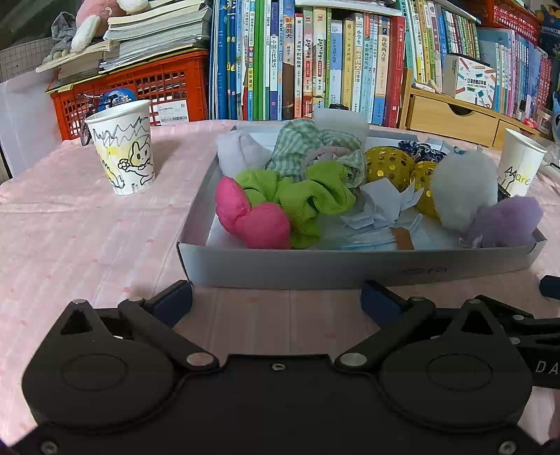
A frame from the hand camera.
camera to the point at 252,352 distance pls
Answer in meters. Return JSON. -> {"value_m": 0.123}
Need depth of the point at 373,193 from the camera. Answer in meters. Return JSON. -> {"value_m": 0.193}
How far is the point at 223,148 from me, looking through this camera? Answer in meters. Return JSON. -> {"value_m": 0.218}
